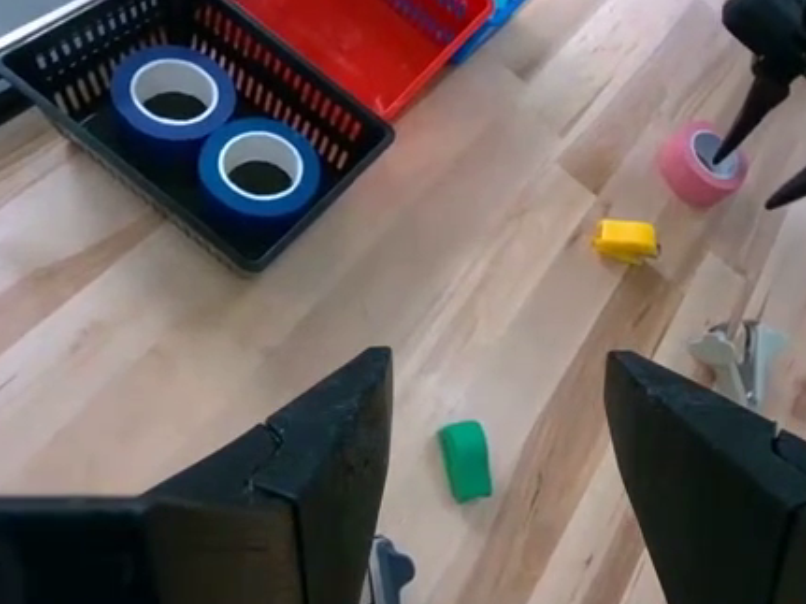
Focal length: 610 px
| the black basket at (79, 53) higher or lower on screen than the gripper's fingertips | higher |
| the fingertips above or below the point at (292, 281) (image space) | below |
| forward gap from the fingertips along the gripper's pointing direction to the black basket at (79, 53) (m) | 0.226 |
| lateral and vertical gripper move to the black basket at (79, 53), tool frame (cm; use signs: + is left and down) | [+19.6, -6.1] |
